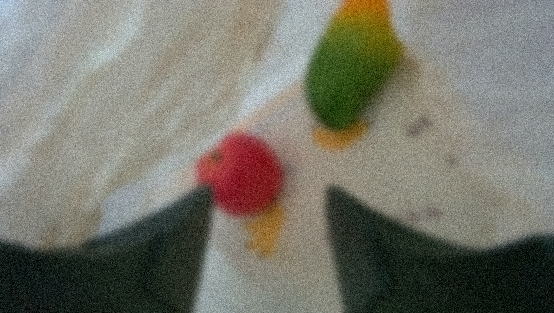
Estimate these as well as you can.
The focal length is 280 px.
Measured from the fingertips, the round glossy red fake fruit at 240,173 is 0.089 m away.
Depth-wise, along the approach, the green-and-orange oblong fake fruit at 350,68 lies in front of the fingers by 0.101 m.
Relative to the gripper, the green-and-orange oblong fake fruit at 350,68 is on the right.
